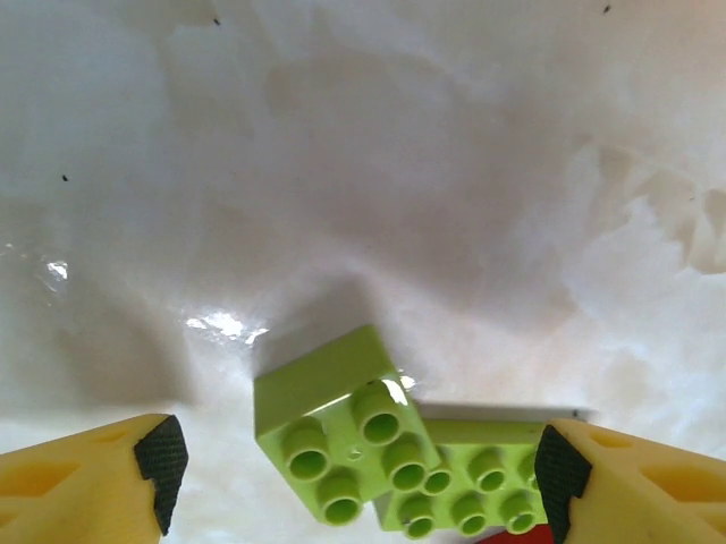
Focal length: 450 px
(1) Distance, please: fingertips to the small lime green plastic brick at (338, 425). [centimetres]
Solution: around 0.5 centimetres
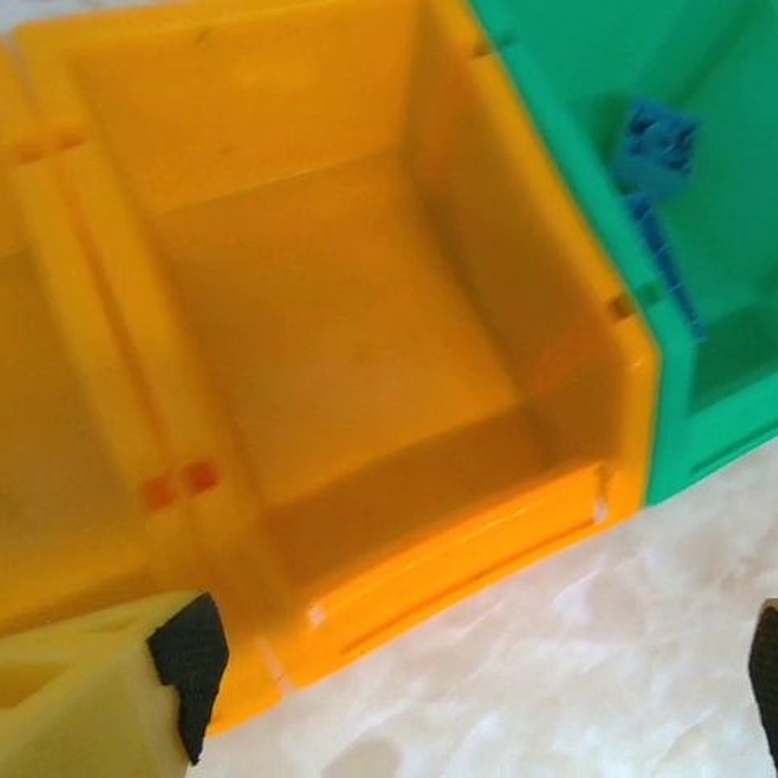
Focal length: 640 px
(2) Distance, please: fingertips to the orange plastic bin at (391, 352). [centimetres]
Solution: around 15.3 centimetres
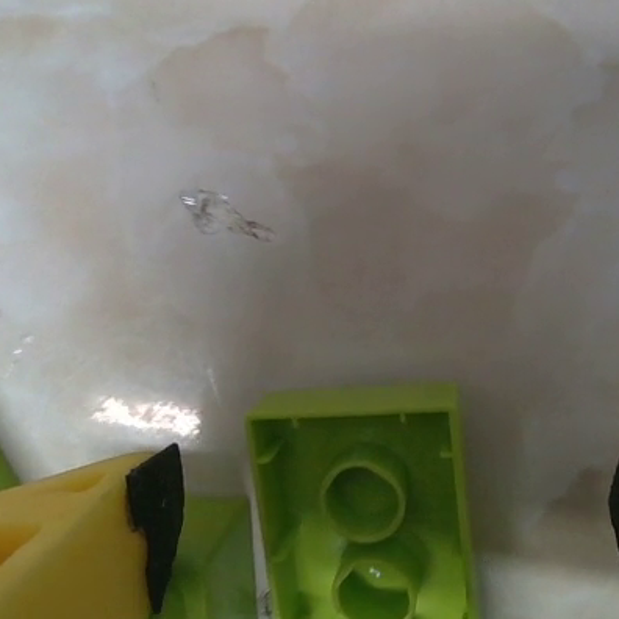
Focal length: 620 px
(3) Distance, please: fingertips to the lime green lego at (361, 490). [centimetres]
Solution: around 0.6 centimetres
